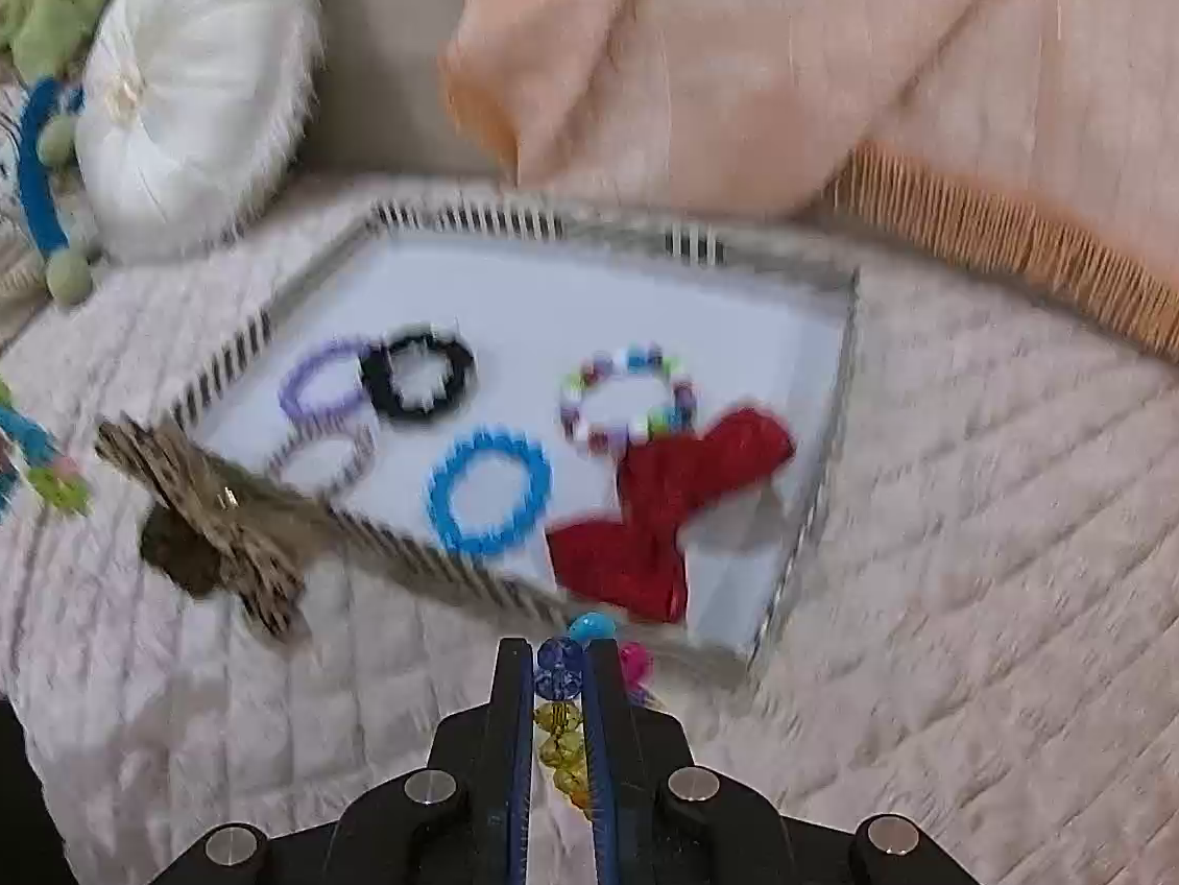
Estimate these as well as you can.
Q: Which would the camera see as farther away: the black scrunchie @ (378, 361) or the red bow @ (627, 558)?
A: The black scrunchie is further away.
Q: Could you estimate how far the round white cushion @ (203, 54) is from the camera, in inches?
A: It's 16.2 in away.
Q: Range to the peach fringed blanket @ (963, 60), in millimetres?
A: About 233 mm.
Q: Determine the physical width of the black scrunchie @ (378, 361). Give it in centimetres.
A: I'd put it at 5.9 cm.
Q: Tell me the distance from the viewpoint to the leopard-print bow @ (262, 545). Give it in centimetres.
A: Somewhere near 27.2 cm.
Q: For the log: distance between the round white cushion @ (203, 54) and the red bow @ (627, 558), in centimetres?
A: Roughly 55.7 cm in a straight line.
